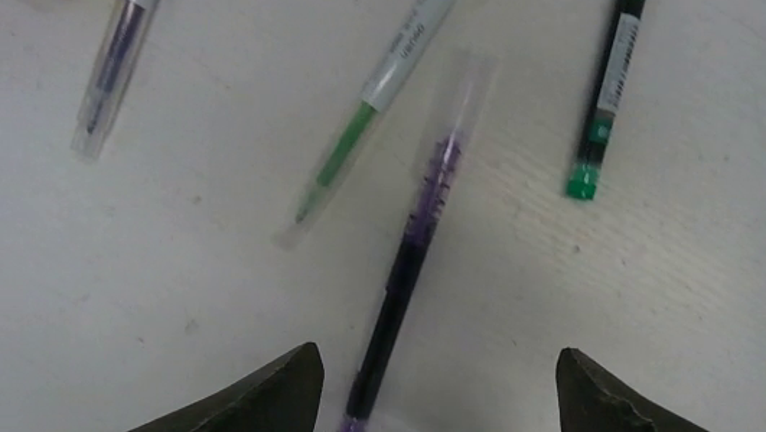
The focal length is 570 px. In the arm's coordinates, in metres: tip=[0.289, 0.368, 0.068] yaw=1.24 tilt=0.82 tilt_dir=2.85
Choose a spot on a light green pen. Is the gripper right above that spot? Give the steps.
Light green pen: at (383, 88)
Spot straight below the gripper: (449, 337)
Offset right in the image ≈ -0.022 m
Offset up in the image ≈ 0.083 m
Image right, in the arm's axes = (cos(yaw), sin(yaw)) = (cos(1.24), sin(1.24)) = (0.325, 0.946)
Image up, in the arm's axes = (-sin(yaw), cos(yaw)) = (-0.946, 0.325)
Move = offset right · image right + offset up · image up = -0.022 · (0.325, 0.946) + 0.083 · (-0.946, 0.325) = (-0.086, 0.006) m
Target = tip + move = (0.289, 0.368) + (-0.086, 0.006) = (0.203, 0.374) m
Length of the move = √((-0.086)² + 0.006²) = 0.086 m
Lined up (within 0.02 m)? 0.086 ≥ 0.02, so no
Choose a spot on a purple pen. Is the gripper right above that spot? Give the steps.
Purple pen: at (404, 291)
Spot straight below the gripper: (449, 337)
Offset right in the image ≈ -0.015 m
Offset up in the image ≈ 0.016 m
Image right, in the arm's axes = (cos(yaw), sin(yaw)) = (cos(1.24), sin(1.24)) = (0.325, 0.946)
Image up, in the arm's axes = (-sin(yaw), cos(yaw)) = (-0.946, 0.325)
Move = offset right · image right + offset up · image up = -0.015 · (0.325, 0.946) + 0.016 · (-0.946, 0.325) = (-0.020, -0.009) m
Target = tip + move = (0.289, 0.368) + (-0.020, -0.009) = (0.269, 0.359) m
Length of the move = √((-0.020)² + (-0.009)²) = 0.022 m
Lined up (within 0.02 m)? 0.022 ≥ 0.02, so no
